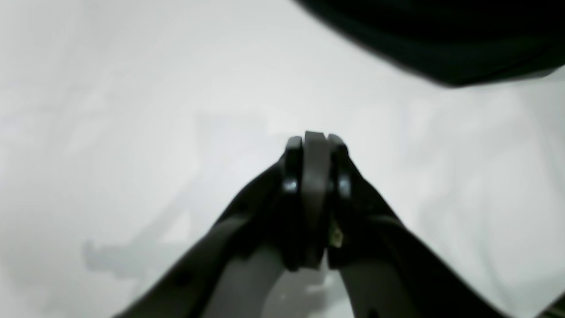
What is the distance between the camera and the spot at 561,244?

Roughly 21.0 centimeters.

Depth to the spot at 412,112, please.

About 21.2 centimeters from the camera.

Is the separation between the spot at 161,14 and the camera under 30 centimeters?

yes

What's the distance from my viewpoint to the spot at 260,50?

20.3 centimeters from the camera.

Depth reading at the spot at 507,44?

Somewhere near 22.1 centimeters.

